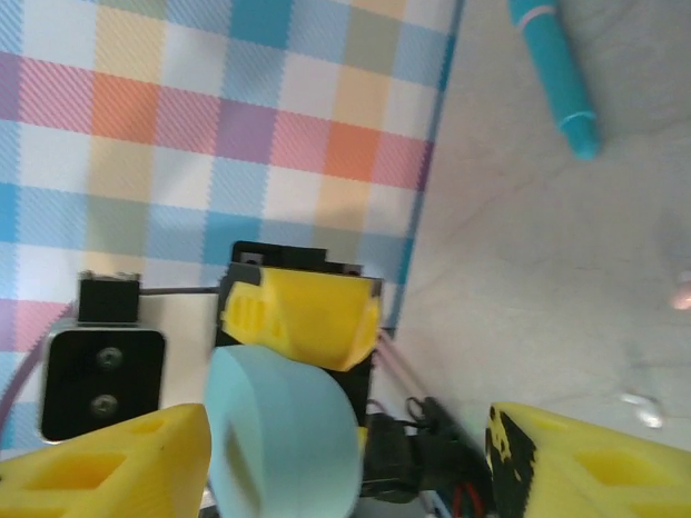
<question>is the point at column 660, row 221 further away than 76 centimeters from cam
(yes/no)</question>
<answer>no</answer>
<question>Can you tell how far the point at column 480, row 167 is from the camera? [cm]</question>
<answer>57.5</answer>
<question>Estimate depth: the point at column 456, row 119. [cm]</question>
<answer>64.6</answer>
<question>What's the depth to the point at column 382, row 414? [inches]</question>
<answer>21.0</answer>
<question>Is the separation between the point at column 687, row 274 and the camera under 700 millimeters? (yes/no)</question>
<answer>yes</answer>
